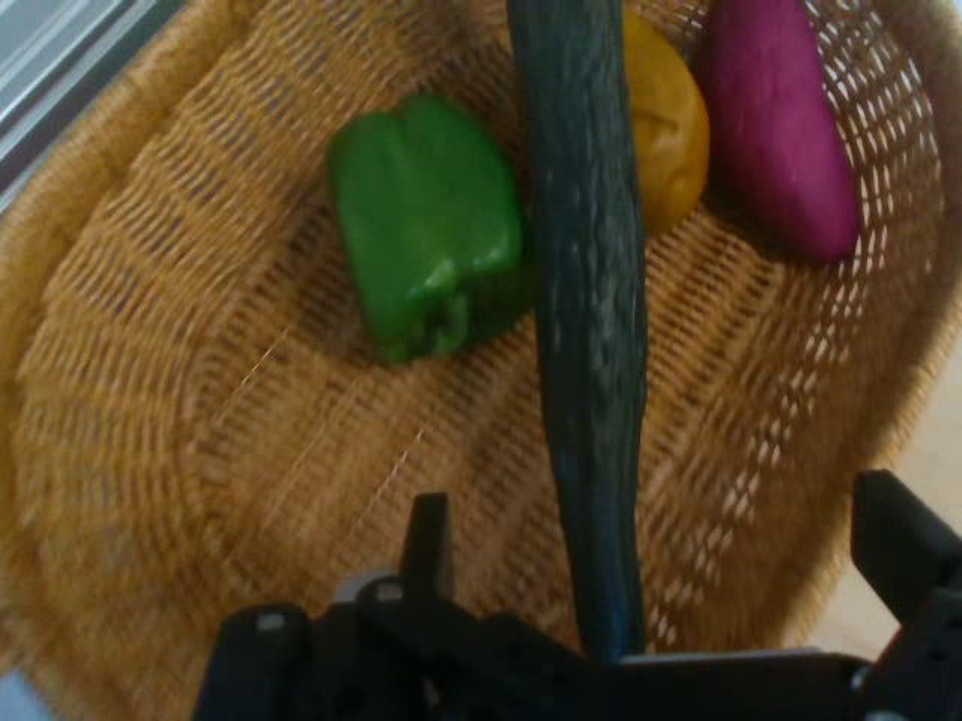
Query: Quick one: the whole green pepper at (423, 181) wider than 9 cm? Write 1 for yes and 0 for no.
Result: 0
Query: What 3D move in camera directions (left/right, up/down, forward/back) takes the whole green pepper at (423, 181) to the position of the purple sweet potato at (779, 156)? I need it in centimetres. Round it.
Result: right: 13 cm, up: 2 cm, forward: 4 cm
Query: Which 3D move takes the whole green pepper at (423, 181) to the cucumber at (586, 203), stated as camera left/right, up/down and forward/back distances? I need it in centimetres. Round it.
Result: right: 5 cm, down: 1 cm, back: 4 cm
